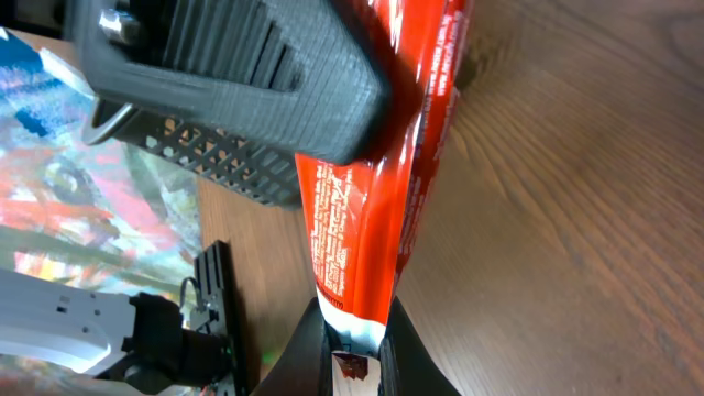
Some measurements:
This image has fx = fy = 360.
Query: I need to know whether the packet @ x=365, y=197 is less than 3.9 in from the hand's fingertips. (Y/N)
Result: Y
